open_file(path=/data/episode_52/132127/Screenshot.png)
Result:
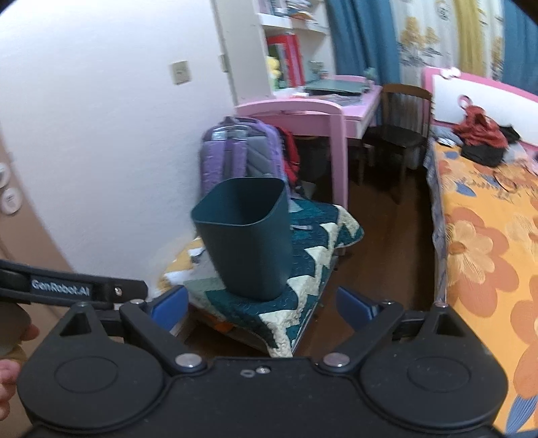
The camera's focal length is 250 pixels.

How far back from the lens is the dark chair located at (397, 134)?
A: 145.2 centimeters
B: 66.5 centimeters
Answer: A
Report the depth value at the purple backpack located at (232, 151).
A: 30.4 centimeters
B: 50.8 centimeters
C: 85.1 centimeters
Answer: C
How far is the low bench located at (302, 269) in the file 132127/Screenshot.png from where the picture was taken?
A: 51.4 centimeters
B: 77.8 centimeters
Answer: B
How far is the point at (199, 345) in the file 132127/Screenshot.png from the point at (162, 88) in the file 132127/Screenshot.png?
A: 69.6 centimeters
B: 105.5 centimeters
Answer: B
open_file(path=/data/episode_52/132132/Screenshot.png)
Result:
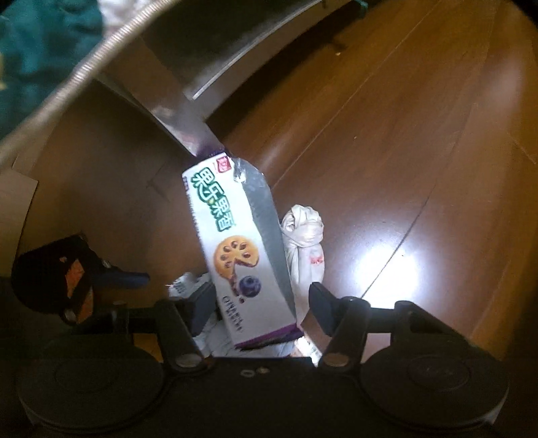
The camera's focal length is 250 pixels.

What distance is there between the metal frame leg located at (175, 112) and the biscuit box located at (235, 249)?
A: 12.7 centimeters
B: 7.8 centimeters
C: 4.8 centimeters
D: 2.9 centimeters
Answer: A
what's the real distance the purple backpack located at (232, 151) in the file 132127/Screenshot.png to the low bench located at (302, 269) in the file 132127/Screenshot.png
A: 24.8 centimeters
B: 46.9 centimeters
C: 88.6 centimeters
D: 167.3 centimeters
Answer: B
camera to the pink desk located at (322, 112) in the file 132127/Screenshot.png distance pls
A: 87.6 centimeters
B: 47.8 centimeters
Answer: A
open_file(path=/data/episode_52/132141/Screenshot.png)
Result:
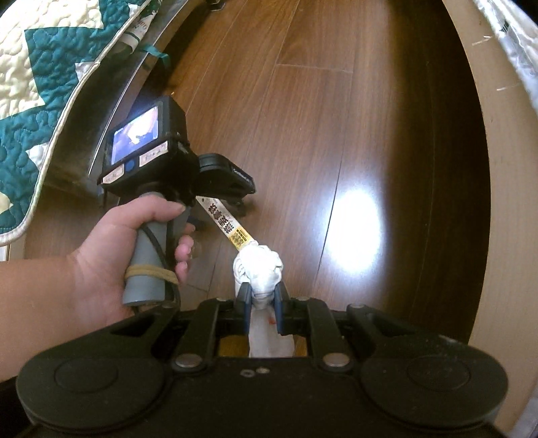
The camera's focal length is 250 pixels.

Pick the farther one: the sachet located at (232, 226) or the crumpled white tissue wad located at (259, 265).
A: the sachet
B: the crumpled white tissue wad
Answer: A
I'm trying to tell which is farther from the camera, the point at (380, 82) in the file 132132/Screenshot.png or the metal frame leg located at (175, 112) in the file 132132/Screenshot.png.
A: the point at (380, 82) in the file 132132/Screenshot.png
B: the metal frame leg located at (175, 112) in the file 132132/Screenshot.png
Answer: A
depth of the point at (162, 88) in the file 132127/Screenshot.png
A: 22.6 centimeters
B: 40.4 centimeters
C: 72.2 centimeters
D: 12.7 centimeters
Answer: C
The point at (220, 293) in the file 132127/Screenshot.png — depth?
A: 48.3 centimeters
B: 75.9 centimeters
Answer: B
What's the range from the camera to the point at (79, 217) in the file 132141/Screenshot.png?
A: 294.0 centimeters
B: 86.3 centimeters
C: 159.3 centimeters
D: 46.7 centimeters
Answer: D
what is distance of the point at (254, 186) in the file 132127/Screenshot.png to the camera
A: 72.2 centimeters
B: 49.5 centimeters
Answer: A
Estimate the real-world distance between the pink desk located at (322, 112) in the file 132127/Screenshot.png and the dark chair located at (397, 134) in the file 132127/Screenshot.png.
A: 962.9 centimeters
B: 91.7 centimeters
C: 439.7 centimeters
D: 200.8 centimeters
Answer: B
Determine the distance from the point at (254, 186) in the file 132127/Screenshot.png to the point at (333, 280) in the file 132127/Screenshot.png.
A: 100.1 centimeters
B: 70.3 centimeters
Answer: B
